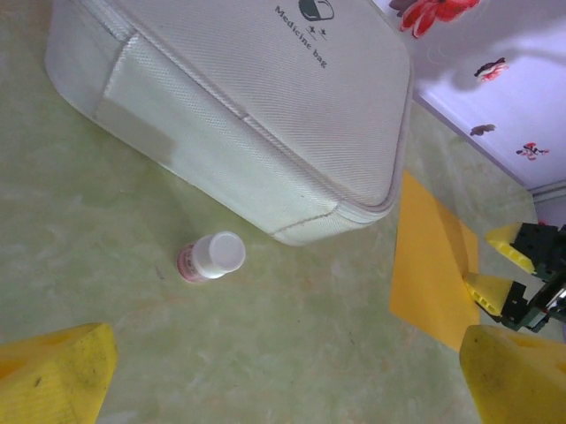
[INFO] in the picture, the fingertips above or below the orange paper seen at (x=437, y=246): below
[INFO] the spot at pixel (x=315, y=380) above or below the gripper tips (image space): below
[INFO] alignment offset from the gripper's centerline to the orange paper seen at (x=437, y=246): right by 7.9 inches / down by 7.8 inches
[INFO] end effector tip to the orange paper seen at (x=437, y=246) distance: 16.9 inches
